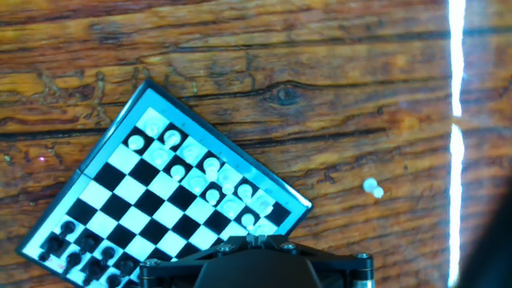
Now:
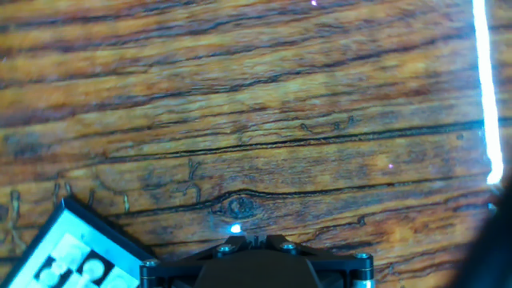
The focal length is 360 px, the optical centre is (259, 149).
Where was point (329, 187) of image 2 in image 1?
[357, 81]
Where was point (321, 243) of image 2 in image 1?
[347, 128]
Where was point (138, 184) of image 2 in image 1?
[205, 72]
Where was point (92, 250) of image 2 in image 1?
[171, 122]
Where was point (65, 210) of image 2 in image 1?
[148, 89]
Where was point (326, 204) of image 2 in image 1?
[354, 96]
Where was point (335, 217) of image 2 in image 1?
[360, 107]
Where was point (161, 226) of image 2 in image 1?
[222, 108]
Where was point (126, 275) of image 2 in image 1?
[197, 143]
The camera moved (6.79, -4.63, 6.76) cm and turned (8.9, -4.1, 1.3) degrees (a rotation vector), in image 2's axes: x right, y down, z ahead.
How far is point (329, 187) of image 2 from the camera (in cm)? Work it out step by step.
Match in image 1: (357, 81)
Lens distortion: small
Corrected for the turn = (357, 81) rotated by (-8.9, 4.1, -1.3) degrees = (382, 134)
Shift in x = 382 - 329 = 53 px
Pixels from centre = 382 - 259 = 123 px
Depth = (focal length * move right - pixels from centre * move ahead) / shift = (360 * 6.79 - 123 * 6.76) / 53 = (2444.4 - 831.48) / 53 = 1612.92 / 53 = 30.4 cm
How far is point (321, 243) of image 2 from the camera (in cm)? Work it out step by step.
Match in image 1: (347, 128)
Lens distortion: small
Corrected for the turn = (347, 128) rotated by (-8.9, 4.1, -1.3) degrees = (375, 182)
Shift in y = 182 - 243 = -61 px
Pixels from centre = 182 - 149 = 33 px
Depth = (focal length * move down - pixels from centre * move ahead) / shift = (360 * (-4.63) - 33 * 6.76) / (-61) = (-1666.8 - 223.08) / (-61) = -1889.88 / (-61) = 31.0 cm
